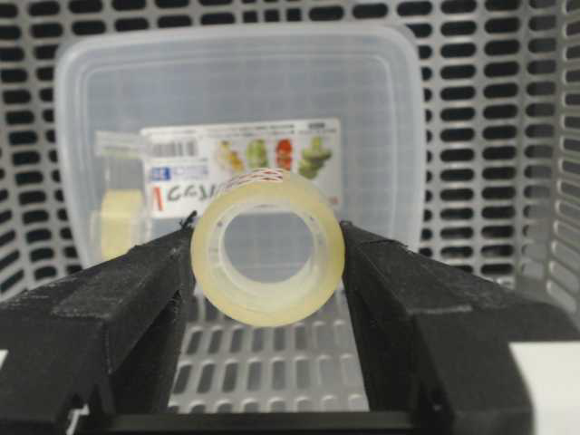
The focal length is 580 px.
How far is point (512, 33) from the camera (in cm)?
38.3
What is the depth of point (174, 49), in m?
0.317
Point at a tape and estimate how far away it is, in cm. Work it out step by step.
Location: (234, 299)
Edge pixels: (194, 274), (337, 224)
Apparent size = √((337 - 194)² + (274 - 224)²) = 151 px
Actual size ≈ 4.1 cm
Depth = focal length × actual size / apparent size = 580 × 4.1 / 151 = 15.7 cm
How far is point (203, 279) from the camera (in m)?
0.159
